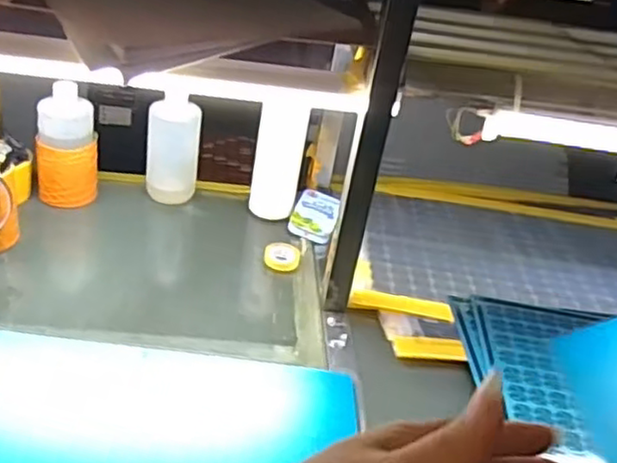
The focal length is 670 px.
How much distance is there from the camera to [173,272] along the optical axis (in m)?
0.975

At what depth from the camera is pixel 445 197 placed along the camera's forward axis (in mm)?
1139

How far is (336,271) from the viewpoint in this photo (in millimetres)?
778

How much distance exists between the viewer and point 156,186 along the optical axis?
95.6 centimetres

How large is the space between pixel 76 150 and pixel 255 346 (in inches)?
14.38

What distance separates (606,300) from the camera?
91.3cm

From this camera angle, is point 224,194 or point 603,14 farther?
point 603,14

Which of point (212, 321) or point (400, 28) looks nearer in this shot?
point (400, 28)

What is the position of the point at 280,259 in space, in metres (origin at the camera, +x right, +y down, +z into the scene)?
(-0.037, 0.036, 0.874)

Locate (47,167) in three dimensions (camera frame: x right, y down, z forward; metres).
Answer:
(-0.351, -0.086, 0.879)

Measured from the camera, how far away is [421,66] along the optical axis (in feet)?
2.784

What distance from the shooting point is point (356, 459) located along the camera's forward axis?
282 mm

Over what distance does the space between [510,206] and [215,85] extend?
54.8 cm

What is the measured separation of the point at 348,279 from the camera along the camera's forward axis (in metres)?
0.786

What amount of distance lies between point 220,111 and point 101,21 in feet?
0.838

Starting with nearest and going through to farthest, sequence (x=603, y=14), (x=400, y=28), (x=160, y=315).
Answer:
(x=400, y=28), (x=160, y=315), (x=603, y=14)

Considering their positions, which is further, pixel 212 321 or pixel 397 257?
pixel 397 257

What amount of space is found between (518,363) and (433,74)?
0.362 metres

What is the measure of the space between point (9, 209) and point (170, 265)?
26.2 centimetres

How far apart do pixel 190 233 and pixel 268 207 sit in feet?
0.395

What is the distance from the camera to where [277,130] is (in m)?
0.913

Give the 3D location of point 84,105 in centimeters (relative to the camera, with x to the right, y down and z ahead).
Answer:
(-29.6, -16.6, 86.0)

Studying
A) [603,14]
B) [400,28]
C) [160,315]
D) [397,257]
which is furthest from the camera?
[603,14]
